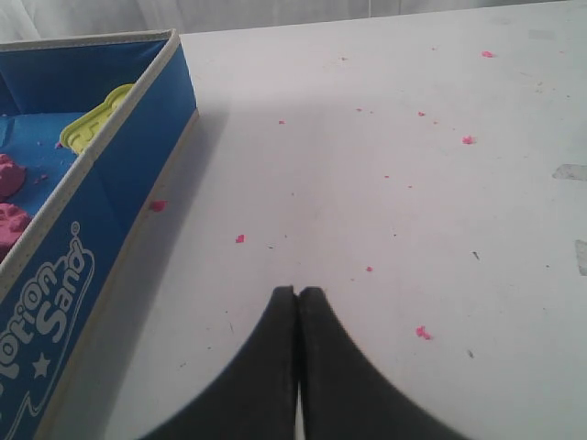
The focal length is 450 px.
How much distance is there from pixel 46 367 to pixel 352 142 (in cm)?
27.3

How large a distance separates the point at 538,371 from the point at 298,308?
0.578 feet

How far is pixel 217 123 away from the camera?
431mm

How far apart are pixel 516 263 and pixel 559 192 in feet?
0.273

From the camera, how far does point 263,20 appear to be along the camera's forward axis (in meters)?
0.684

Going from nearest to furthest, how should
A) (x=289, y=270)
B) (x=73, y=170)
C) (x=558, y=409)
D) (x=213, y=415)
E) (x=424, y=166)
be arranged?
(x=213, y=415) < (x=558, y=409) < (x=73, y=170) < (x=289, y=270) < (x=424, y=166)

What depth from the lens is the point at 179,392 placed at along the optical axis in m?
0.225

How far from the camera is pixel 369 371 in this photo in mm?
78

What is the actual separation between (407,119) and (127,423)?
1.052 feet

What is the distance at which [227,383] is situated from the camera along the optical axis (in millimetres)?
74

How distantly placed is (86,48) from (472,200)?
0.346 metres

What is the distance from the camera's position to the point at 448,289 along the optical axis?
0.262m

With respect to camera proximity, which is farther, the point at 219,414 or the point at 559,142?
the point at 559,142

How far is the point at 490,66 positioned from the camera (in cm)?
47.9

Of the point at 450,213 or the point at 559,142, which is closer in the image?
the point at 450,213

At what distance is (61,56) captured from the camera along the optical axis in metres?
0.411

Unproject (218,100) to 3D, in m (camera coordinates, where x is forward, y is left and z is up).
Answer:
(0.468, 0.076, 0.103)

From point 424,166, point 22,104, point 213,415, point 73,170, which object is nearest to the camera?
point 213,415

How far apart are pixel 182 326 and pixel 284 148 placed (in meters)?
0.186

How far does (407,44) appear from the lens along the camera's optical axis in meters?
0.542

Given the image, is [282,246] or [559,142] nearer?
[282,246]

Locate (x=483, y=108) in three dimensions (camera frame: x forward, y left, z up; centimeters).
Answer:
(41.5, -17.4, 8.3)

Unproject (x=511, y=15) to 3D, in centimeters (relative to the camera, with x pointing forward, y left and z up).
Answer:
(59.1, -28.3, 23.9)
